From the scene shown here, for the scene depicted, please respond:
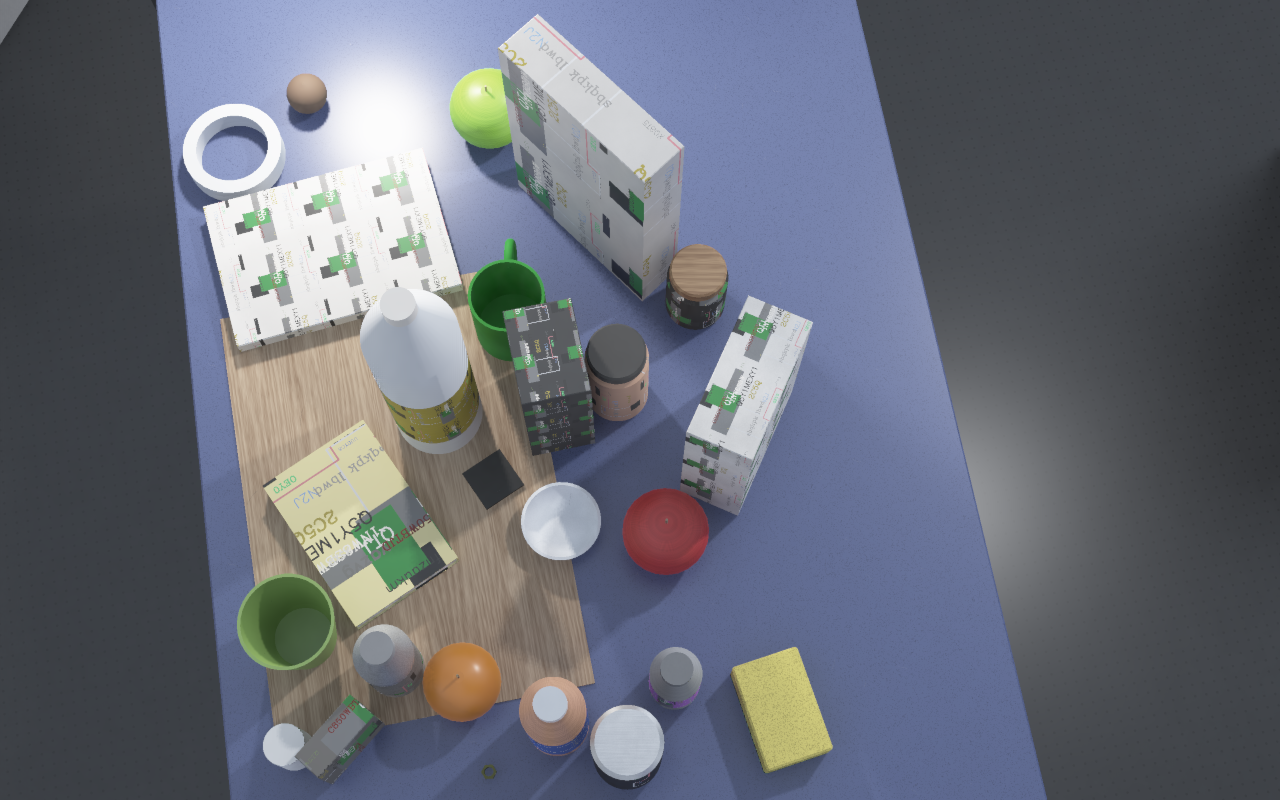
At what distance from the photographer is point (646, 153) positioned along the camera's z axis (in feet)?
4.696

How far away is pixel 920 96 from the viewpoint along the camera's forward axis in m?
2.815

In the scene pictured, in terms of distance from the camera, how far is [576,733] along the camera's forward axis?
1.454 meters

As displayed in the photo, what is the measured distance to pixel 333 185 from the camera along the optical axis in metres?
1.717

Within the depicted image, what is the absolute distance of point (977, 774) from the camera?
155.7cm

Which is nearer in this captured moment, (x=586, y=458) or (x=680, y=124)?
(x=586, y=458)

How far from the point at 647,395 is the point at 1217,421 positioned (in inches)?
53.35

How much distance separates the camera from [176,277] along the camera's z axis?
8.882 feet

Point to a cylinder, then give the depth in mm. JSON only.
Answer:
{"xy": [285, 745], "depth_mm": 1506}

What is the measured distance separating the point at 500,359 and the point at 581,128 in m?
0.318

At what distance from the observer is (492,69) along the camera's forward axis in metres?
1.707

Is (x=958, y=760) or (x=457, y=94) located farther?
(x=457, y=94)

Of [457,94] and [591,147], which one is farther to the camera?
[457,94]

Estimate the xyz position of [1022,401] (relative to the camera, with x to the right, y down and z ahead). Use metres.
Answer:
(0.621, 0.002, 2.650)

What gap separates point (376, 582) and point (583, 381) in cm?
30.1

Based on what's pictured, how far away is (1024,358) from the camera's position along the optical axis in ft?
8.767

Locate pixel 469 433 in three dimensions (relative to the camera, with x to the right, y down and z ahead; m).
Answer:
(-0.171, 0.034, 1.631)

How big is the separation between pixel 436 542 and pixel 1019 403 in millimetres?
1335
